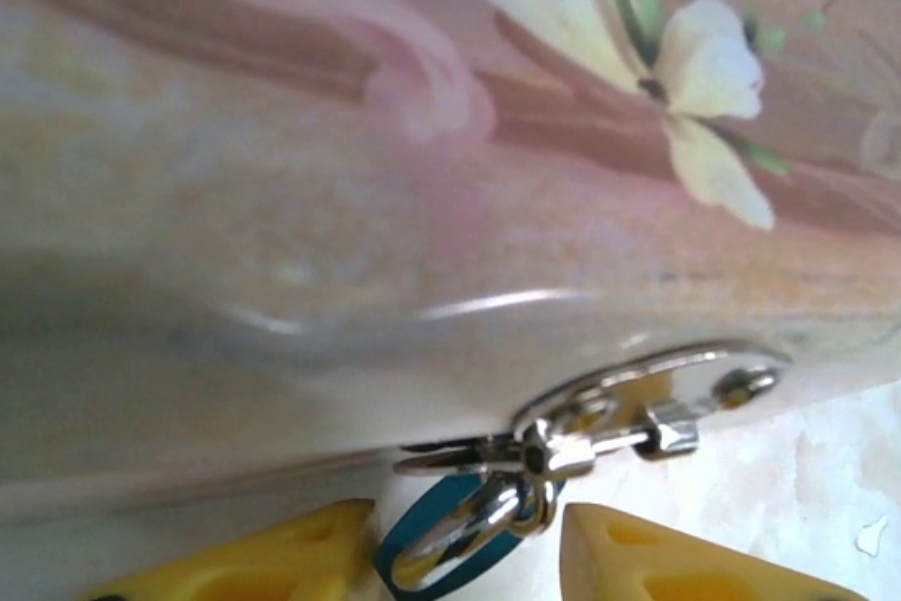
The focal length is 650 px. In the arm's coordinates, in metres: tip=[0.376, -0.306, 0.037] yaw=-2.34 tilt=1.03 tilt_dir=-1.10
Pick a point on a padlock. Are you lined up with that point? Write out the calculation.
Padlock: pixel (421, 519)
Going straight down, the gripper lands at: (471, 534)
Gap right in the image: about -0.009 m
Gap up in the image: about 0.001 m
Image right, in the arm's axes = (cos(yaw), sin(yaw)) = (cos(-2.34), sin(-2.34)) = (-0.696, -0.718)
Image up, in the arm's axes = (-sin(yaw), cos(yaw)) = (0.718, -0.696)
Move = gap right * image right + gap up * image up = -0.009 * (-0.696, -0.718) + 0.001 * (0.718, -0.696) = (0.007, 0.006) m
Target = tip + move = (0.376, -0.306) + (0.007, 0.006) = (0.383, -0.300) m
Distance to move = sqrt(0.007^2 + 0.006^2) = 0.009 m
Lined up (within 0.02 m)? 0.009 < 0.02, so yes
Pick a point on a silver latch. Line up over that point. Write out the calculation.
Silver latch: pixel (644, 418)
Going straight down, the gripper lands at: (471, 534)
Gap right in the image: about 0.002 m
Gap up in the image: about 0.008 m
Image right, in the arm's axes = (cos(yaw), sin(yaw)) = (cos(-2.34), sin(-2.34)) = (-0.696, -0.718)
Image up, in the arm's axes = (-sin(yaw), cos(yaw)) = (0.718, -0.696)
Move = gap right * image right + gap up * image up = 0.002 * (-0.696, -0.718) + 0.008 * (0.718, -0.696) = (0.004, -0.007) m
Target = tip + move = (0.376, -0.306) + (0.004, -0.007) = (0.380, -0.313) m
Distance to move = sqrt(0.004^2 + (-0.007)^2) = 0.008 m
Lined up before the move (within 0.02 m)? 0.008 < 0.02, so yes
